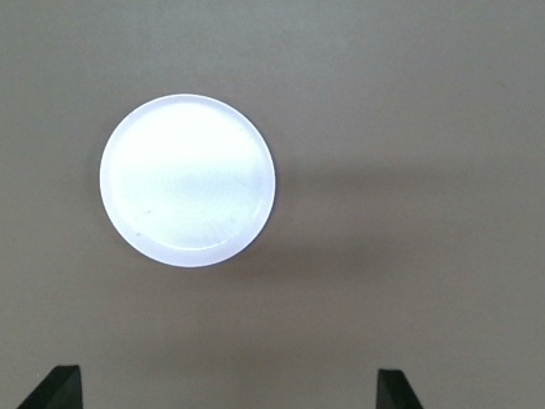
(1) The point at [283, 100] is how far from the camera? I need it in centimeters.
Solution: 52.7 cm
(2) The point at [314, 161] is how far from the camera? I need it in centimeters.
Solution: 54.1 cm
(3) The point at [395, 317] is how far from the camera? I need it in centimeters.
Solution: 58.0 cm
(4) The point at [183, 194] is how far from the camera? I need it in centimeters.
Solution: 54.4 cm
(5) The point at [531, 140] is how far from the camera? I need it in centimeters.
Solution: 53.7 cm
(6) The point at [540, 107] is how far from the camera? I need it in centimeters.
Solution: 52.9 cm
